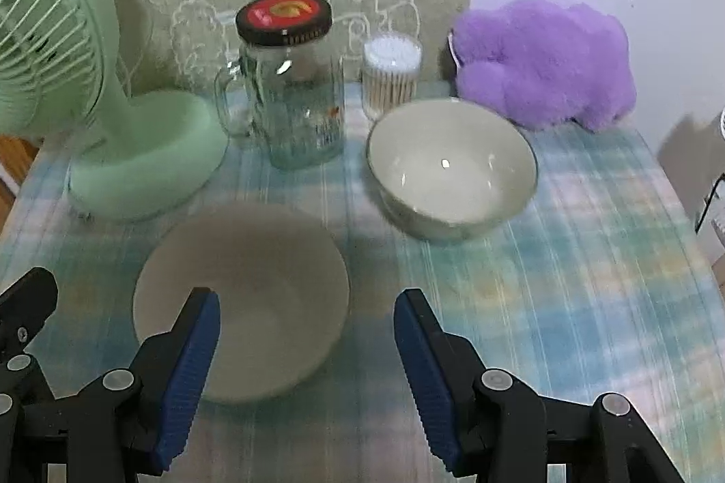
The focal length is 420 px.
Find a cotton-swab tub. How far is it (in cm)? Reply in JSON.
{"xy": [391, 74], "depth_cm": 36.5}
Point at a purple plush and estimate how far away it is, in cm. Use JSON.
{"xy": [548, 60], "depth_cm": 34.6}
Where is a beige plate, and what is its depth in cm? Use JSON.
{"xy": [254, 292], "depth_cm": 27.7}
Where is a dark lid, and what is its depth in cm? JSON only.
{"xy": [285, 23], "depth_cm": 28.2}
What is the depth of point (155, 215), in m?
0.362
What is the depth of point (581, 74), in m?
0.341
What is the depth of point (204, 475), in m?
0.221
